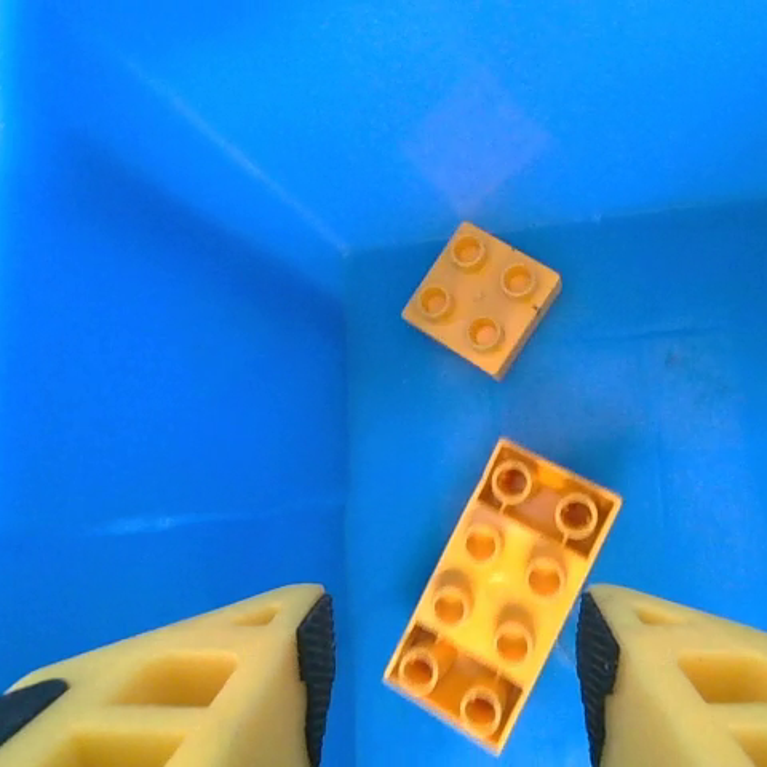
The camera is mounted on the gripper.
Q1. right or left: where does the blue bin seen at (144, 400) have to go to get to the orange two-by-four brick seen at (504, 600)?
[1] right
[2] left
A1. [1] right

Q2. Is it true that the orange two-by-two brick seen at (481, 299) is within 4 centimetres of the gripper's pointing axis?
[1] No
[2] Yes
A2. [2] Yes

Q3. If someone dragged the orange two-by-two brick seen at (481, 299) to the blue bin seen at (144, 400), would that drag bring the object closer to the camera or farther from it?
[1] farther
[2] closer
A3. [2] closer

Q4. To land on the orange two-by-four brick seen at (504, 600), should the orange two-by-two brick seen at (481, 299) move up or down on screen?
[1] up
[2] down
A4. [2] down

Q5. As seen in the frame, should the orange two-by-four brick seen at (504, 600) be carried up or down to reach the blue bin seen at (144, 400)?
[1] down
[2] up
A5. [2] up

